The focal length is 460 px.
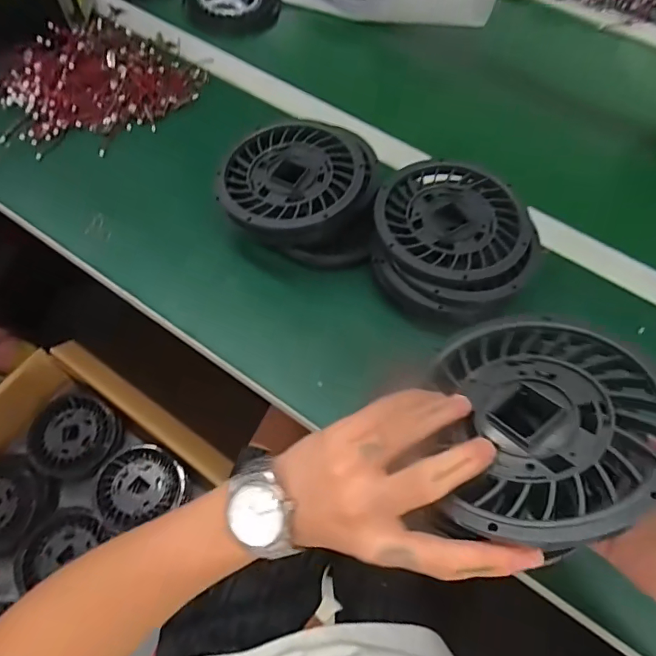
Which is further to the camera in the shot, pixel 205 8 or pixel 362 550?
pixel 205 8

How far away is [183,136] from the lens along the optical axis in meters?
0.55

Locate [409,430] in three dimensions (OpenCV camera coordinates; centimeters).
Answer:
(4.2, 5.2, 23.5)

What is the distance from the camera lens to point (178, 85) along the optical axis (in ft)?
1.92

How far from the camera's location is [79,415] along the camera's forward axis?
790 mm

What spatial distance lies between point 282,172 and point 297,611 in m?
0.41

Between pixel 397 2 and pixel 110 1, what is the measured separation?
421mm

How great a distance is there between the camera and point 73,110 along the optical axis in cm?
55.6

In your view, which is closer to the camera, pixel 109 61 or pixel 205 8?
pixel 109 61

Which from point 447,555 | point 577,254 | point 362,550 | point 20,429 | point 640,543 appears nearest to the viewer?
point 447,555

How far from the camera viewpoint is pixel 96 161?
0.53 m

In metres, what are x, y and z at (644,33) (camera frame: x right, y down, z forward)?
(0.494, -0.460, 0.722)

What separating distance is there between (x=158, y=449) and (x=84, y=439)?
12.5cm

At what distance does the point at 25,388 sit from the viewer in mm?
755

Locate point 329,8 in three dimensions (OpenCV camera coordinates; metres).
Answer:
(0.002, -0.478, 0.694)

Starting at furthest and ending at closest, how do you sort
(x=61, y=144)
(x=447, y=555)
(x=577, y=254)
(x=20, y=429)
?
(x=20, y=429) > (x=61, y=144) > (x=577, y=254) > (x=447, y=555)

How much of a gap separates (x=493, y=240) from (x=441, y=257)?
0.169 ft

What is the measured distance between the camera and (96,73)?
22.52 inches

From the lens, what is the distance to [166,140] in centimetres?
54.6

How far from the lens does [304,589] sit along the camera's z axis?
0.44 meters

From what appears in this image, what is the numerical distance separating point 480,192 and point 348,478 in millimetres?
311

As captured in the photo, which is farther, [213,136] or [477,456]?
[213,136]

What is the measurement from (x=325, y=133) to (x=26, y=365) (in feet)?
2.04
